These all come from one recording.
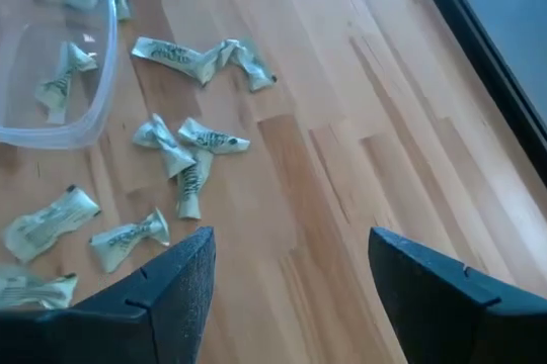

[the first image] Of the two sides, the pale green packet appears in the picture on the left.
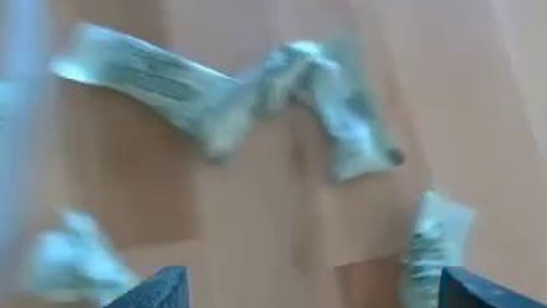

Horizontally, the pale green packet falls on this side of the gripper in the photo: right
